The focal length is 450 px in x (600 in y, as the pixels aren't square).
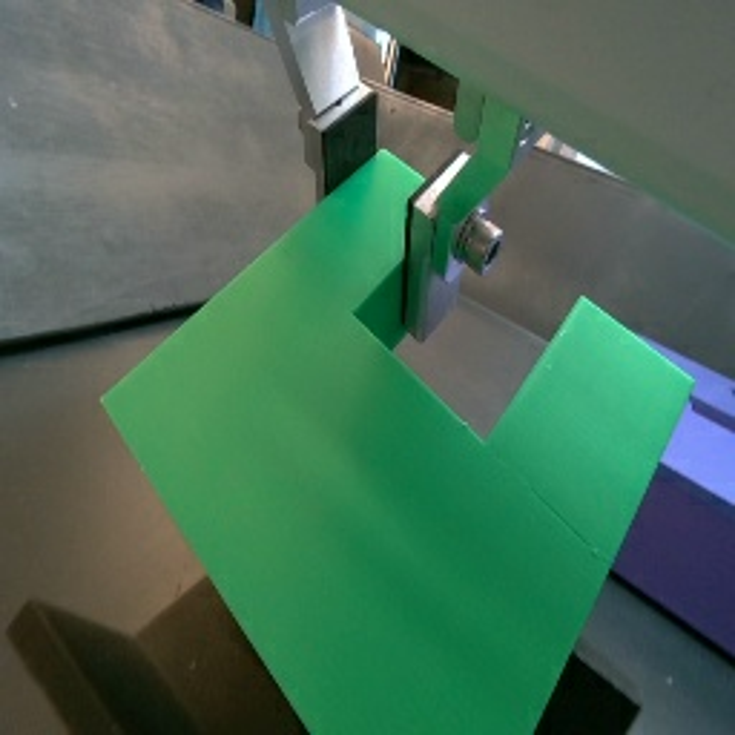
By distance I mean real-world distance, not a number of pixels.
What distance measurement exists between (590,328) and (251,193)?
0.32 meters

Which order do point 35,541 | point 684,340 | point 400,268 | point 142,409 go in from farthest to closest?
point 684,340 → point 35,541 → point 400,268 → point 142,409

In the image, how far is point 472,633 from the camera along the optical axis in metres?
0.08

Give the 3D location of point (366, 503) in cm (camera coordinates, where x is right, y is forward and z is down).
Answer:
(0.1, 9.2, 2.1)

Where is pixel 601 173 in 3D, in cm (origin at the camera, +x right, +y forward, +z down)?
(25.8, 47.3, -15.4)

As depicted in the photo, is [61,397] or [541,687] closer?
[541,687]

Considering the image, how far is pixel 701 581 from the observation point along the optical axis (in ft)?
0.67

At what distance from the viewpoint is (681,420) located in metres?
0.26

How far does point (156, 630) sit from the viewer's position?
13.3 cm

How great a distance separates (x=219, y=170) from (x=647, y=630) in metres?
0.35

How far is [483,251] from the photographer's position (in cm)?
11.5

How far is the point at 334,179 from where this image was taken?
13.6 centimetres

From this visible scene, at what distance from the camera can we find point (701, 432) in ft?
0.83

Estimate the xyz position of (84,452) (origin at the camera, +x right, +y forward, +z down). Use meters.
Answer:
(-0.116, 0.187, 0.027)

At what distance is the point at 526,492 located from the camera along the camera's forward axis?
0.305ft

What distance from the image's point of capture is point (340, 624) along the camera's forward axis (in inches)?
3.28

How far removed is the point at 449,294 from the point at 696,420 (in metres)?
0.22

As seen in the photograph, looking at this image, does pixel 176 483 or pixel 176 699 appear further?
pixel 176 699

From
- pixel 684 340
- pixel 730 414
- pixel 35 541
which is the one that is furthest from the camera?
pixel 684 340

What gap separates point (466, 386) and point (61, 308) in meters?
0.27

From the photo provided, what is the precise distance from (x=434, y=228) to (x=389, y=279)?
0.67 inches

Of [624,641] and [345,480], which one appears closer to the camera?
[345,480]

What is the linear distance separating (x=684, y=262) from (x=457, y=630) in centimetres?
48.7
